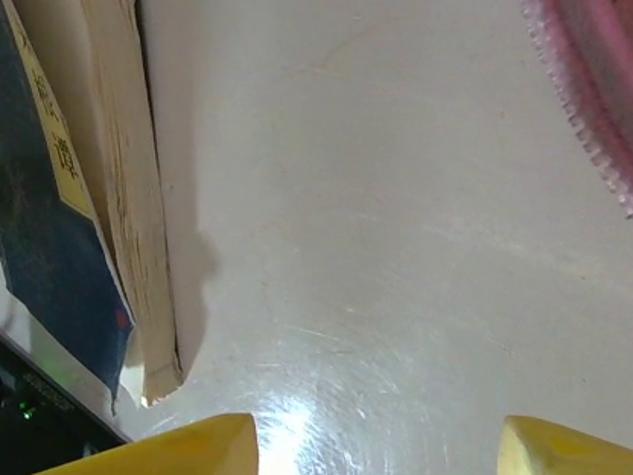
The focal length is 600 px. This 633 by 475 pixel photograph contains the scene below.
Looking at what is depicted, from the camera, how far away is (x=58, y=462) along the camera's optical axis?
13.48 inches

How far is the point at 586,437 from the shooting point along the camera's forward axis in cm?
7.9

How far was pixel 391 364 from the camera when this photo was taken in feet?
0.576

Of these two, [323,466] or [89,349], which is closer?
[323,466]

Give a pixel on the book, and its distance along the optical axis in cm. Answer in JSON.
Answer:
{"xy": [54, 154], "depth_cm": 22.8}

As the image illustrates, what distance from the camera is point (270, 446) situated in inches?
9.26

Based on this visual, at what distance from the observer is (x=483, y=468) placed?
16.6cm

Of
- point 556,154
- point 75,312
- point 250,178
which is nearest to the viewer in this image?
point 556,154

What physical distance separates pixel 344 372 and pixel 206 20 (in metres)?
0.114

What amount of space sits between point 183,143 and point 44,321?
5.97 inches

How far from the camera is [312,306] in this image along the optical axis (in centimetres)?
18.9

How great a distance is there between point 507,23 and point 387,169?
1.87 inches

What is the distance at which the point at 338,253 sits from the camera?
0.569ft

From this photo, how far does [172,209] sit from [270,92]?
0.072 metres

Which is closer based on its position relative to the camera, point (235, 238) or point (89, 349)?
point (235, 238)

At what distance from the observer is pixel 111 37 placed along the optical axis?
0.625 feet

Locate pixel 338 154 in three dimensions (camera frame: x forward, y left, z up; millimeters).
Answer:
(160, -6, 22)

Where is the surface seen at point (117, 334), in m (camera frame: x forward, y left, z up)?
(0.242, 0.077, -0.038)
